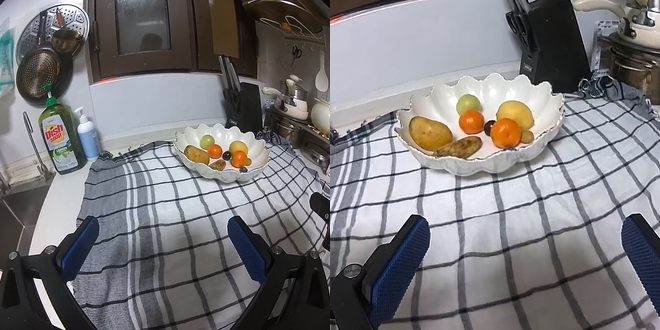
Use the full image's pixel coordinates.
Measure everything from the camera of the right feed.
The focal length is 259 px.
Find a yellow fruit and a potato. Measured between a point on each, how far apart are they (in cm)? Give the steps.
Yellow fruit: at (515, 114), depth ~ 42.9 cm
Potato: at (430, 132), depth ~ 39.0 cm
Difference in the image plane ~ 13.9 cm
Depth difference = 42.9 - 39.0 = 3.9 cm
Distance = sqrt(difference in the image plane**2 + depth difference**2) = sqrt(13.9**2 + 3.9**2) = 14.4 cm
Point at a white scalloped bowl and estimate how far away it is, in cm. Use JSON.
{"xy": [546, 107], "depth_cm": 46.6}
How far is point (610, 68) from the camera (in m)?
0.62
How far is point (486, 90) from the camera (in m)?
0.53
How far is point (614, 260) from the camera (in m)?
0.26
